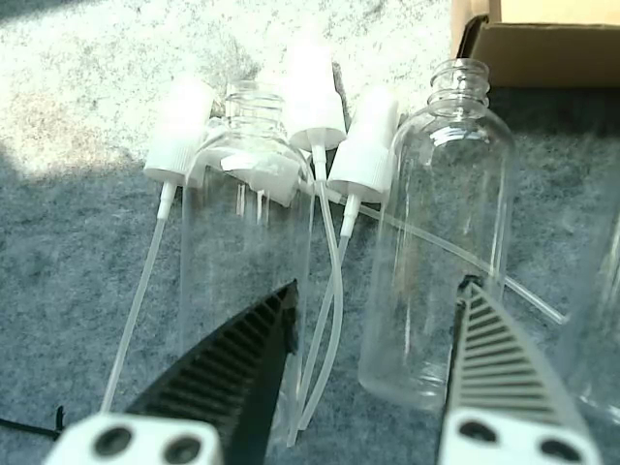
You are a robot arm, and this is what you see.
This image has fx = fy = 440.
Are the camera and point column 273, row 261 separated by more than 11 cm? yes
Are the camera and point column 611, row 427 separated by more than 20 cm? no
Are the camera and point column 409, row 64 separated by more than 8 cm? yes
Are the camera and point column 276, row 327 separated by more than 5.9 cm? yes
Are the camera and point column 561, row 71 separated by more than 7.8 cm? yes
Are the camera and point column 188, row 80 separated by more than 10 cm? yes
